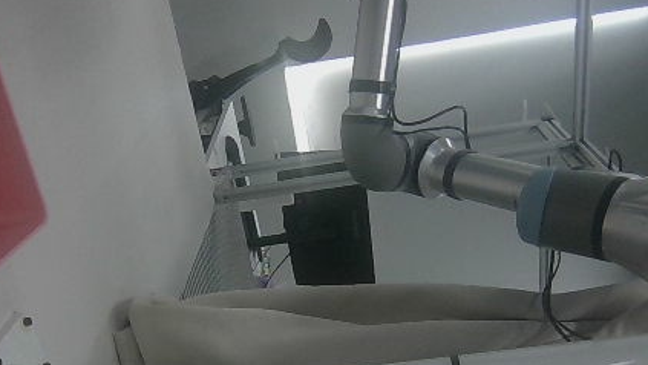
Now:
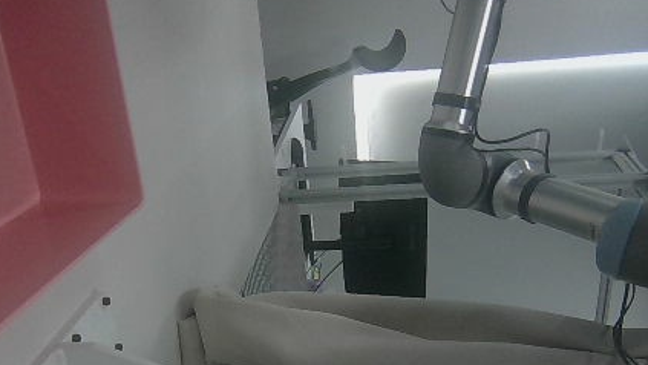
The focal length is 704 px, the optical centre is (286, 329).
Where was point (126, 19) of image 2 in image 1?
[22, 34]
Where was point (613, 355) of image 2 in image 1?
[544, 321]
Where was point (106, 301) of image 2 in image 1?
[27, 321]
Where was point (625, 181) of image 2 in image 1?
[551, 149]
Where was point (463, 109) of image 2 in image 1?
[379, 94]
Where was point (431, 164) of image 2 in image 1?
[354, 151]
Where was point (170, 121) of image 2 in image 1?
[84, 133]
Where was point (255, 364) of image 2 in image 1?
out of view
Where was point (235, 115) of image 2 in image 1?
[156, 120]
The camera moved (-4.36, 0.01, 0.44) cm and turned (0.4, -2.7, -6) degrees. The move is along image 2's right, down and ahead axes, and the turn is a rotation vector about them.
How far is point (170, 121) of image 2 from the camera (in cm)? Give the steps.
In image 1: (84, 133)
Lens distortion: small
Without the rotation = (84, 133) rotated by (-0.4, 2.7, 6) degrees = (141, 122)
Parallax in x = 141 - 170 = -29 px
Pixels from centre = 141 - 286 = -145 px
Depth = (focal length * move right - pixels from centre * move ahead) / parallax = (704 * (-4.36) - (-145) * 0.44) / (-29) = (-3069.44 - (-63.8)) / (-29) = -3005.64 / (-29) = 103.6 cm
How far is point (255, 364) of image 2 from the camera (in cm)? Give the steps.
In image 1: out of view, so can't triangulate
Depth by eye ≈ 102.7 cm
